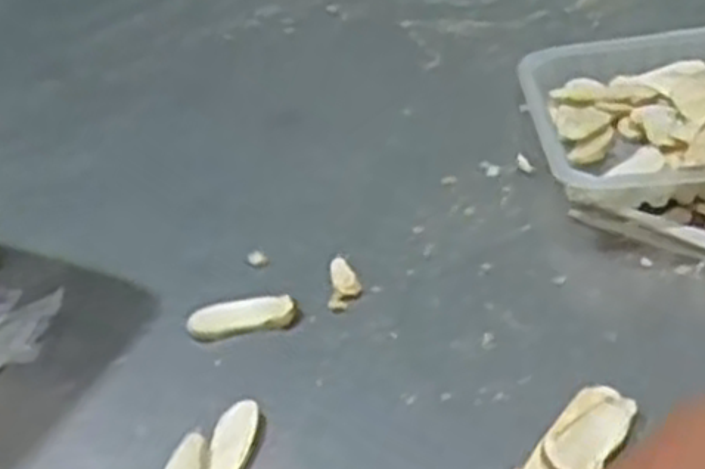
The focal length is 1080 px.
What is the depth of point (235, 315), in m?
0.468
